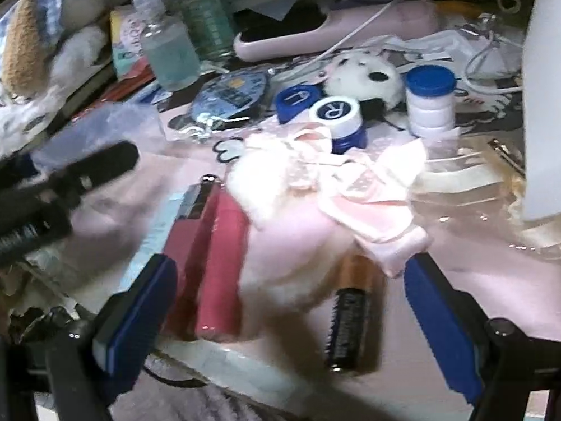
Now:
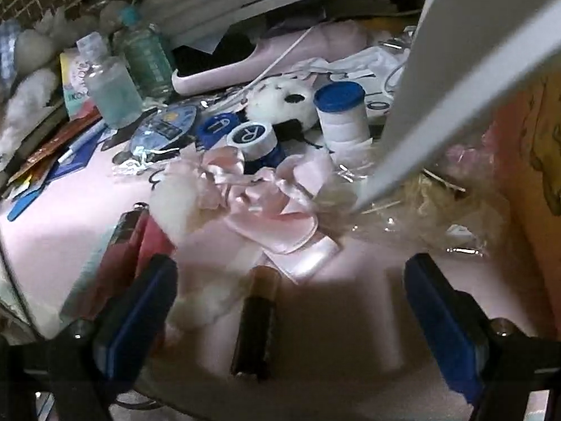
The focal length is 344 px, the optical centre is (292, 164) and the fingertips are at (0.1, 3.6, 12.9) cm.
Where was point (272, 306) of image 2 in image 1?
[367, 298]
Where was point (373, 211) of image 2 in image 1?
[467, 204]
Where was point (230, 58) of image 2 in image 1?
[295, 26]
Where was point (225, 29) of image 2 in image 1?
out of view
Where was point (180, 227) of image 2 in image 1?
[267, 206]
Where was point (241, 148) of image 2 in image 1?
[328, 126]
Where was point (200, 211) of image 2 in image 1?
[288, 190]
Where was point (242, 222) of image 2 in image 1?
[333, 205]
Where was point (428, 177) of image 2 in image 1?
[521, 176]
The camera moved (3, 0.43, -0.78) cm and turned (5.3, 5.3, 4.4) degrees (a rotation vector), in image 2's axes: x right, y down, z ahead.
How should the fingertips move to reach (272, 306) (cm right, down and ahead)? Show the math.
In image 1: (367, 298)
Lens distortion: too large to triangulate
Depth by eye ≈ 12.9 cm
Right of the camera ≈ -0.8 cm
Down from the camera ≈ 5.7 cm
From the fingertips = (right, down, depth) - fingertips = (-0.8, 5.7, 12.9) - (0.1, 3.6, 12.9) = (-0.9, 2.1, 0.0) cm
Would closing now pinch that exact spot? no
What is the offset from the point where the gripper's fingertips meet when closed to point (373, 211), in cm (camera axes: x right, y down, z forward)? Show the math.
In image 1: (467, 204)
Lens distortion: too large to triangulate
Depth by eye ≈ 15.4 cm
Right of the camera = (x - centre x) × depth / focal length = (373 - 292) × 15.4 / 344 = 3.6 cm
Down from the camera = (y - centre y) × depth / focal length = (211 - 164) × 15.4 / 344 = 2.1 cm
From the fingertips = (right, down, depth) - fingertips = (3.6, 2.1, 15.4) - (0.1, 3.6, 12.9) = (3.5, -1.5, 2.5) cm
Would closing now pinch that exact spot? no
